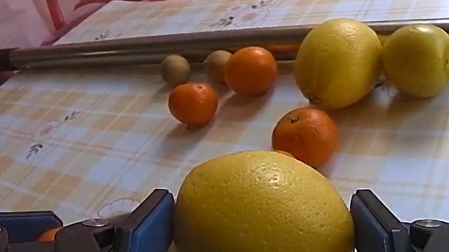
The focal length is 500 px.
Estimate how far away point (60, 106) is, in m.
0.46
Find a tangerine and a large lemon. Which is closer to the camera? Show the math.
Tangerine: at (305, 134), depth ~ 27.1 cm
Large lemon: at (261, 229), depth ~ 11.7 cm
Comparison: 11.7 < 27.1
Closer to the camera: large lemon
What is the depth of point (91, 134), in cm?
39.7
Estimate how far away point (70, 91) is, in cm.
48.9
